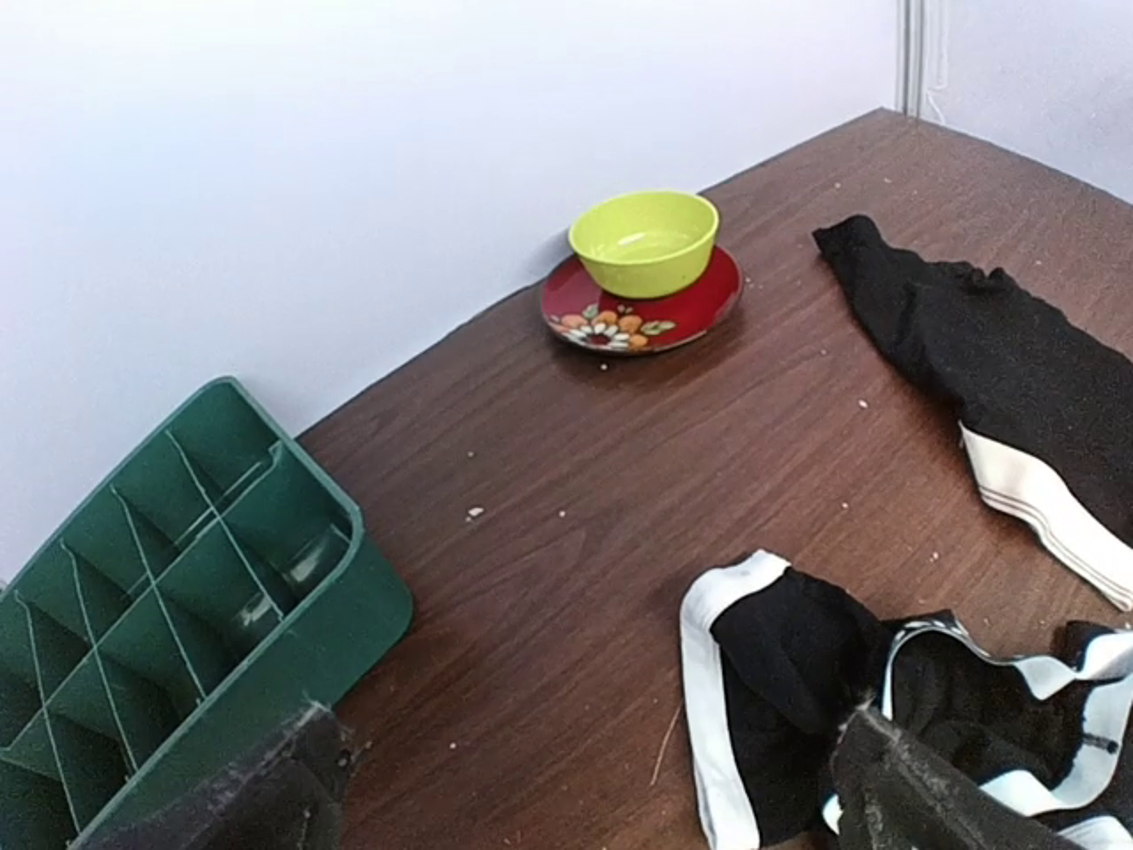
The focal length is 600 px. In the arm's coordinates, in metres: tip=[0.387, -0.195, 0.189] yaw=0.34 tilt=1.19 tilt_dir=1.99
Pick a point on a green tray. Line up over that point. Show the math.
Green tray: pixel (215, 594)
Going straight down, the gripper lands at: (670, 838)
Error right in the image ≈ -0.264 m
Error up in the image ≈ 0.120 m
Image right, in the arm's axes = (cos(yaw), sin(yaw)) = (cos(0.34), sin(0.34)) = (0.943, 0.333)
Image up, in the arm's axes = (-sin(yaw), cos(yaw)) = (-0.333, 0.943)
Move = error right × image right + error up × image up = -0.264 × (0.943, 0.333) + 0.120 × (-0.333, 0.943) = (-0.289, 0.025) m
Target = tip + move = (0.387, -0.195) + (-0.289, 0.025) = (0.098, -0.170) m
Length of the move = √((-0.289)² + 0.025²) = 0.290 m
Lined up already (within 0.02 m)? 0.290 ≥ 0.02, so no
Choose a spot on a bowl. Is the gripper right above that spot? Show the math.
Bowl: pixel (643, 243)
Going straight down, the gripper lands at: (670, 838)
Error right in the image ≈ 0.020 m (measured in the arm's xy plane; from this camera angle, the point appears left of the landing spot)
Error up in the image ≈ 0.418 m
Image right, in the arm's axes = (cos(yaw), sin(yaw)) = (cos(0.34), sin(0.34)) = (0.943, 0.333)
Image up, in the arm's axes = (-sin(yaw), cos(yaw)) = (-0.333, 0.943)
Move = error right × image right + error up × image up = 0.020 × (0.943, 0.333) + 0.418 × (-0.333, 0.943) = (-0.120, 0.401) m
Target = tip + move = (0.387, -0.195) + (-0.120, 0.401) = (0.267, 0.206) m
Length of the move = √((-0.120)² + 0.401²) = 0.419 m
Lined up (within 0.02 m)? 0.419 ≥ 0.02, so no
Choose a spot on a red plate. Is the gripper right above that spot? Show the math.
Red plate: pixel (595, 319)
Going straight down, the gripper lands at: (670, 838)
Error right in the image ≈ -0.026 m
Error up in the image ≈ 0.346 m
Image right, in the arm's axes = (cos(yaw), sin(yaw)) = (cos(0.34), sin(0.34)) = (0.943, 0.333)
Image up, in the arm's axes = (-sin(yaw), cos(yaw)) = (-0.333, 0.943)
Move = error right × image right + error up × image up = -0.026 × (0.943, 0.333) + 0.346 × (-0.333, 0.943) = (-0.140, 0.318) m
Target = tip + move = (0.387, -0.195) + (-0.140, 0.318) = (0.247, 0.123) m
Length of the move = √((-0.140)² + 0.318²) = 0.347 m
Lined up (within 0.02 m)? 0.347 ≥ 0.02, so no
